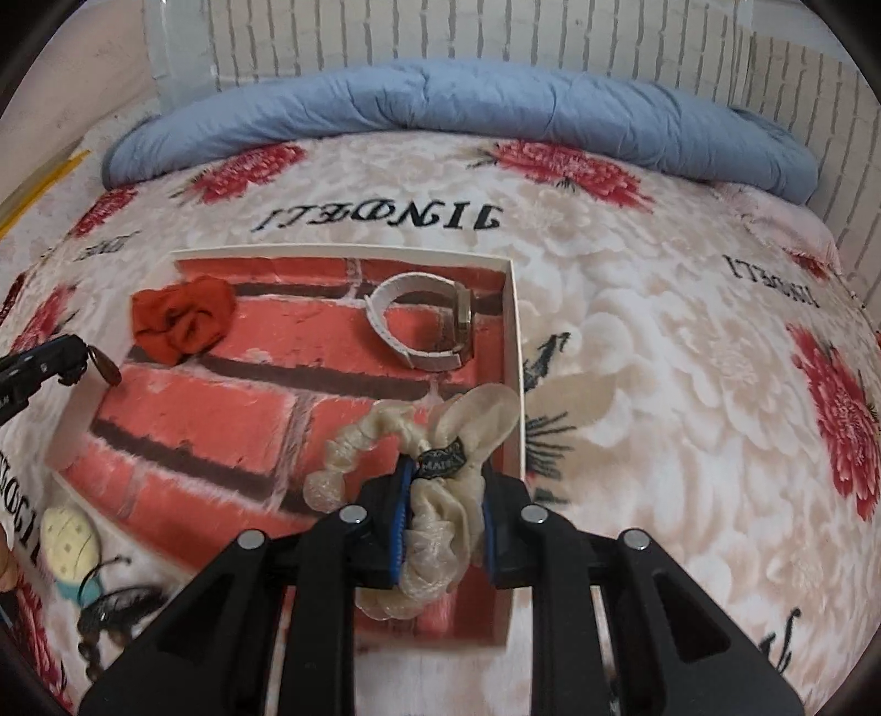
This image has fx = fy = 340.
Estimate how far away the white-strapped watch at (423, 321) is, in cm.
21.1
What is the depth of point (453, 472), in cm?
9.5
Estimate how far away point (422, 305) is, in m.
0.245
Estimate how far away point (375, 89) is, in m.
0.484
